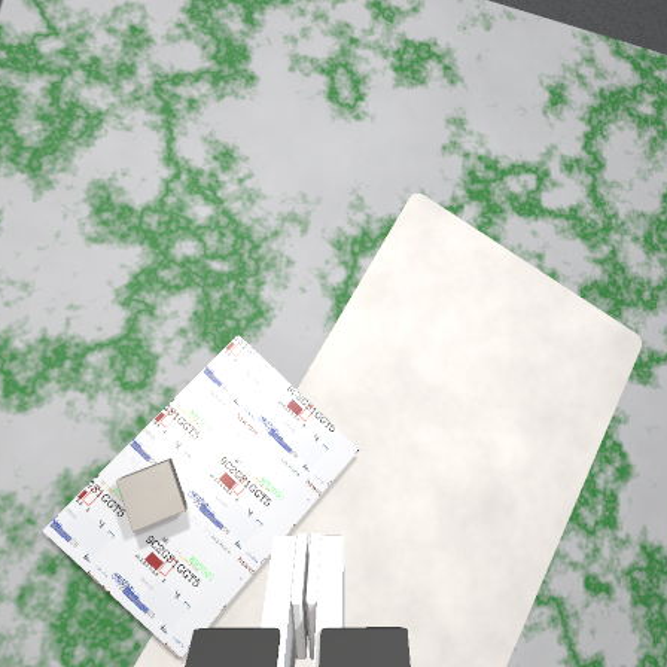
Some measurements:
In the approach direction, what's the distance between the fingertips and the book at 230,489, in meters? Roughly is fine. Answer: Looking down the gripper's axis, the fingertips are behind the book at 230,489 by 0.22 meters.
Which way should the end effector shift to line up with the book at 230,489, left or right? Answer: With respect to the fingers, the book at 230,489 is located on the left.
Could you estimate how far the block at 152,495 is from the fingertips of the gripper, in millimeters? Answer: From the fingertips, the distance to the block at 152,495 comes to 269 millimeters.
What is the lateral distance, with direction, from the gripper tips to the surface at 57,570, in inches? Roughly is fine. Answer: Laterally, the surface at 57,570 lies away from the gripper tips by 7 inches left.
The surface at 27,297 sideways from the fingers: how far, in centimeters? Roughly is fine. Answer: To line the gripper up with the surface at 27,297, it needs to move 21 centimeters left.
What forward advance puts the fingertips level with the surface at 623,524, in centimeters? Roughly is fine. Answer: The approach depth from the fingertips to the surface at 623,524 is about 26 centimeters.
